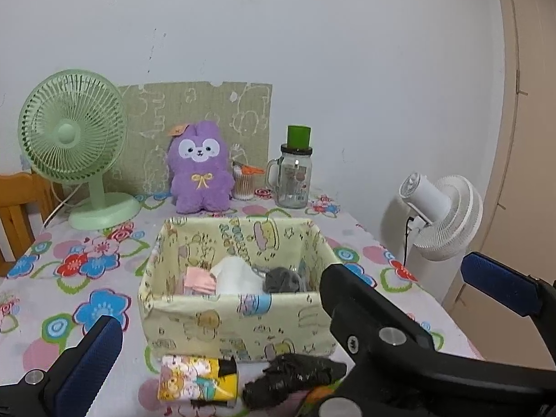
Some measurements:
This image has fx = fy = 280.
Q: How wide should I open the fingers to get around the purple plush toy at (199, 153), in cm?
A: 12.1 cm
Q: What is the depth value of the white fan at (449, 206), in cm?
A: 63.7 cm
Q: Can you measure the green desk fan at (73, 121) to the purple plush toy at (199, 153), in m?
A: 0.275 m
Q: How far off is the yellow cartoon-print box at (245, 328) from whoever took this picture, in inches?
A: 9.3 in
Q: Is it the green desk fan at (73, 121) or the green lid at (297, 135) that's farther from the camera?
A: the green lid
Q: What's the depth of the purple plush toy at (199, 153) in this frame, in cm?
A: 57.2 cm
